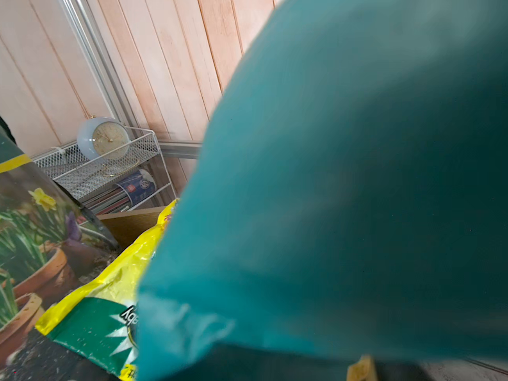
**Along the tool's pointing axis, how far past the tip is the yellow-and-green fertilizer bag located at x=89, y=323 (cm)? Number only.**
6.2

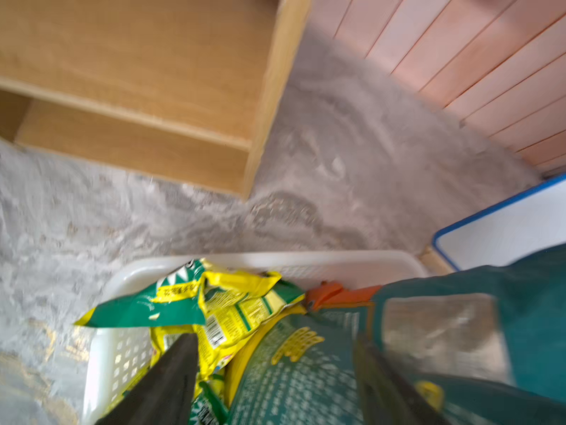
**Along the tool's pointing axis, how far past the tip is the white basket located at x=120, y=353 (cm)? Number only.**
7.6

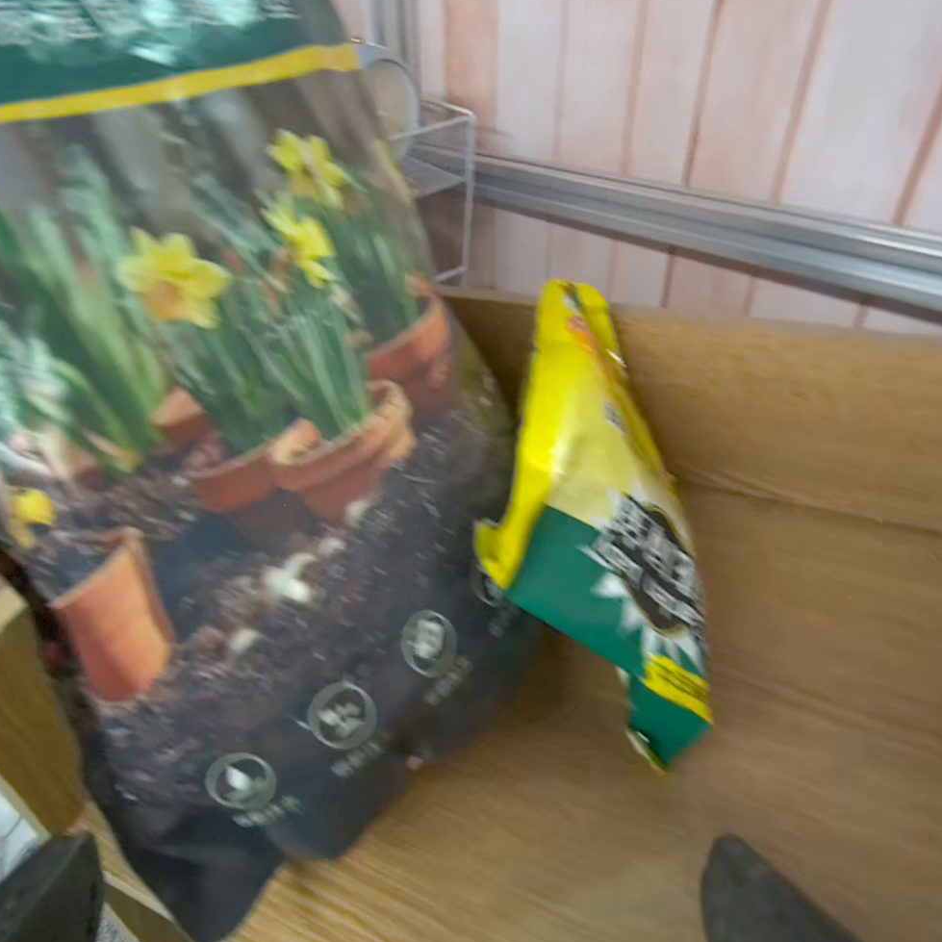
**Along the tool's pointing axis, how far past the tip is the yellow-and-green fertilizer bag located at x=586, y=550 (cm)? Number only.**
9.6

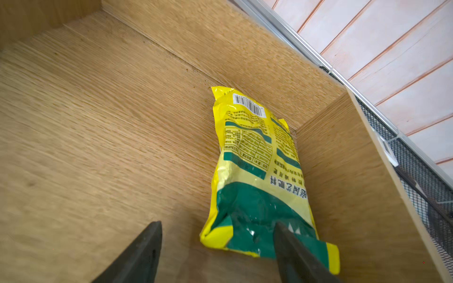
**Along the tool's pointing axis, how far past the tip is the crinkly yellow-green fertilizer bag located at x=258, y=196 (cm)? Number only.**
1.7

